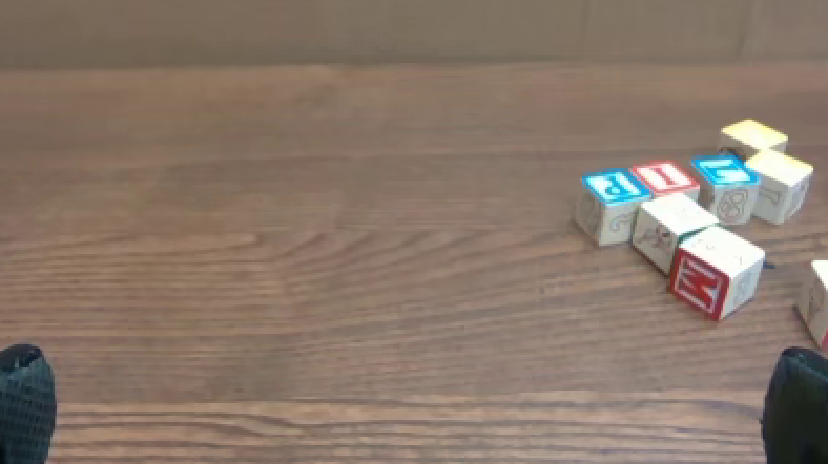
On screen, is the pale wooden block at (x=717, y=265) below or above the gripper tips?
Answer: above
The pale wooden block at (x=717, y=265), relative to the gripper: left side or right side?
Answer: right
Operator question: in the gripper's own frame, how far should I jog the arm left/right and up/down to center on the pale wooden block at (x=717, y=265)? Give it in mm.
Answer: right by 154, down by 125
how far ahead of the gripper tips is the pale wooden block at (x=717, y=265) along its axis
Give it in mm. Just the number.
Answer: 200
